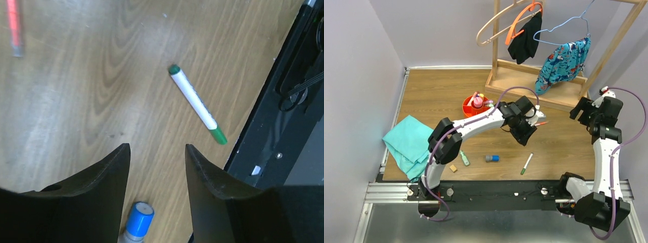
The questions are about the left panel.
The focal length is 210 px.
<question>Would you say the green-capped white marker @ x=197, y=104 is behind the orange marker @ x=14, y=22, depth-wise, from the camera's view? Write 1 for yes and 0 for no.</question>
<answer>1</answer>
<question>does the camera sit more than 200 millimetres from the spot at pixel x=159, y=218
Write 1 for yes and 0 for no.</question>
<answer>1</answer>
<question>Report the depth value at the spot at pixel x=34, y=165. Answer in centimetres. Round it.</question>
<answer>The depth is 22 centimetres.</answer>
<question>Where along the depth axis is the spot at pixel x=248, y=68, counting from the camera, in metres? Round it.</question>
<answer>Close to 0.26 metres.</answer>
